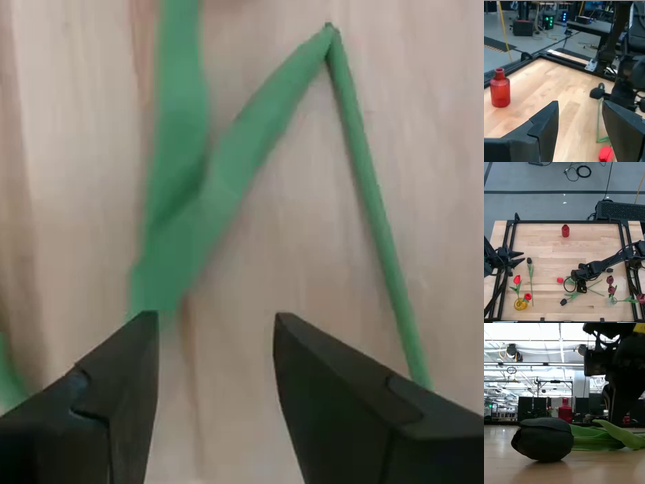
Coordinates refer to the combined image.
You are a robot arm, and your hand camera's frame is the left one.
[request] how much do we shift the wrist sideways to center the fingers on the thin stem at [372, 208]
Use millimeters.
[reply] From here, 43 millimeters right.
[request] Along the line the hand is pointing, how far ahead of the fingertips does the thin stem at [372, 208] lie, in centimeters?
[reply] Looks like 2.3 centimeters.
